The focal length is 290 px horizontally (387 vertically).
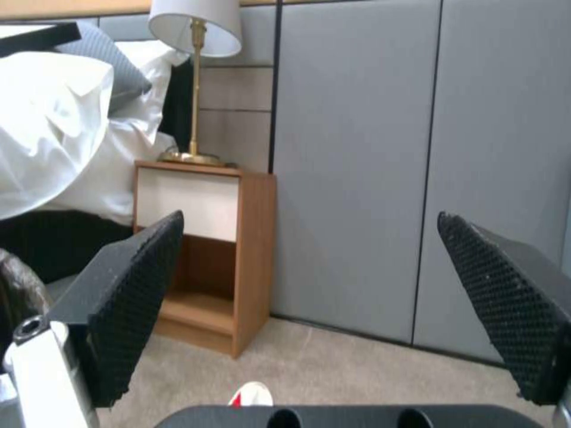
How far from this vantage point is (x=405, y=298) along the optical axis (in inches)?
40.90

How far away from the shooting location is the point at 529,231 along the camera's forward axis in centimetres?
89.3

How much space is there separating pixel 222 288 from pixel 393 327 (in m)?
0.681

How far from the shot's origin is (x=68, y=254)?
2.451 ft

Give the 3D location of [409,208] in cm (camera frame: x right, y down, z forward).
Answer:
(42.8, -1.5, 100.1)

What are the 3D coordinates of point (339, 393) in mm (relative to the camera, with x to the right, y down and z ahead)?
(148, 370, 794)

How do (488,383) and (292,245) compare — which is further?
(292,245)

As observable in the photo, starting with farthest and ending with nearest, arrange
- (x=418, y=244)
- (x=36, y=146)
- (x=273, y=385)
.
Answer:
(x=418, y=244), (x=273, y=385), (x=36, y=146)

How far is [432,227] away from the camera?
0.988m

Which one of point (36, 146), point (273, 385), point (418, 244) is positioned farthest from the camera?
point (418, 244)

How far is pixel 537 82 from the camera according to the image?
0.845 metres

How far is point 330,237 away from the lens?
1.103 metres

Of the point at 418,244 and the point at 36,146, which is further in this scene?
the point at 418,244

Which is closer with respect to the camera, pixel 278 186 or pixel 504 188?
pixel 504 188

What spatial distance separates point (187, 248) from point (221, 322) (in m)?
0.388

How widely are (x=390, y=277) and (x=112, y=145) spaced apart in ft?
3.170

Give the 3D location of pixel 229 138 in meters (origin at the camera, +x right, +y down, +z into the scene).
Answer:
(-0.229, -0.233, 1.186)

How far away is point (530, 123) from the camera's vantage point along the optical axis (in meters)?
0.861

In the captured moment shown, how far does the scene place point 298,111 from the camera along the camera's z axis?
42.94 inches

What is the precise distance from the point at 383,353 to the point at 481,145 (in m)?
0.605

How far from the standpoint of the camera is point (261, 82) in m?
1.120

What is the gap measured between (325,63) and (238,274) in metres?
0.634

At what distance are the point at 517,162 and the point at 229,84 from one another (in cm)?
101.6
